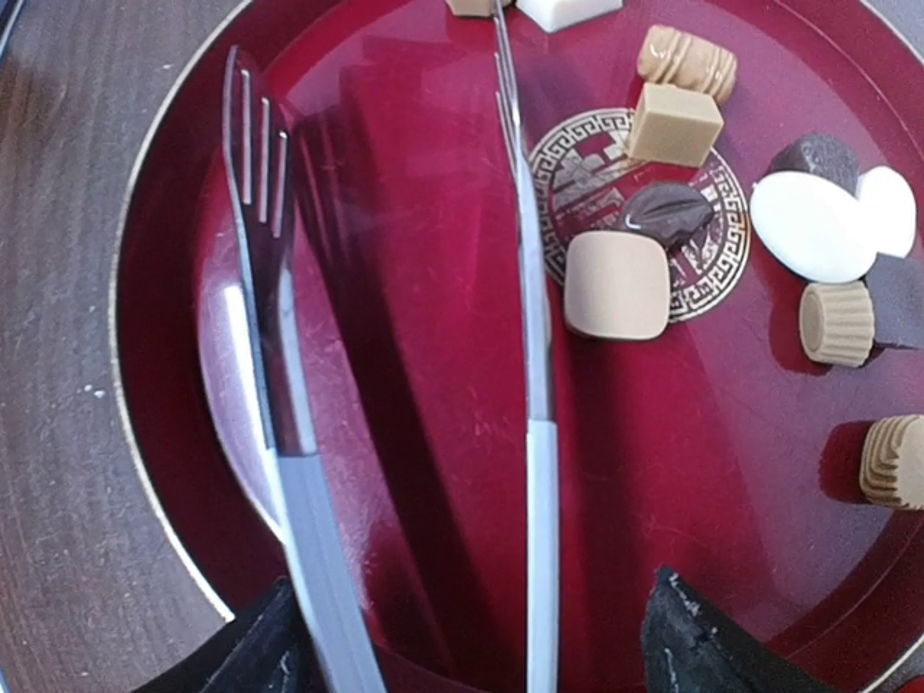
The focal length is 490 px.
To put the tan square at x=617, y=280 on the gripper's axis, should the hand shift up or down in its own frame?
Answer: up
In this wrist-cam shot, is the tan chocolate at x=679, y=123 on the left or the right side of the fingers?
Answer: right
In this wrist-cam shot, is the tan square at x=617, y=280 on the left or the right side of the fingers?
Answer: right
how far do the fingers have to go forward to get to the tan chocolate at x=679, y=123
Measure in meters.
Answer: 0.069
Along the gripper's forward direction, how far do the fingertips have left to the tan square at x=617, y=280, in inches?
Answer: 1.9
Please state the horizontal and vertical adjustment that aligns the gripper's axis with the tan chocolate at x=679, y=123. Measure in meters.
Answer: 0.056 right, then 0.095 up
